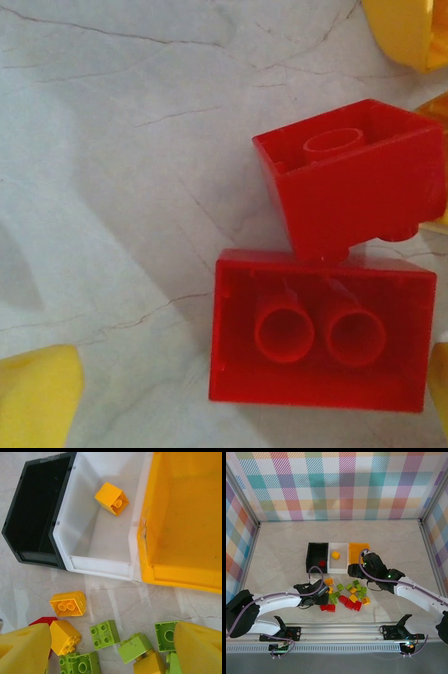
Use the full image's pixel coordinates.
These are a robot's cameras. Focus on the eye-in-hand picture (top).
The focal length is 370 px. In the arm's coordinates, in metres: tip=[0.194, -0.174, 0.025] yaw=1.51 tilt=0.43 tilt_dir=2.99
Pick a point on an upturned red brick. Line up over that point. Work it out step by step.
Upturned red brick: pixel (322, 331)
Where the gripper would land: (254, 363)
Offset right in the image ~ 0.014 m
Offset up in the image ~ 0.012 m
Image right, in the arm's axes = (cos(yaw), sin(yaw)) = (cos(1.51), sin(1.51)) = (0.061, 0.998)
Image up, in the arm's axes = (-sin(yaw), cos(yaw)) = (-0.998, 0.061)
Move = offset right * image right + offset up * image up = 0.014 * (0.061, 0.998) + 0.012 * (-0.998, 0.061) = (-0.011, 0.015) m
Target = tip + move = (0.194, -0.174) + (-0.011, 0.015) = (0.183, -0.159) m
Length of the move = sqrt((-0.011)**2 + 0.015**2) = 0.019 m
Lined up to begin with (within 0.02 m)? 0.019 < 0.02, so yes
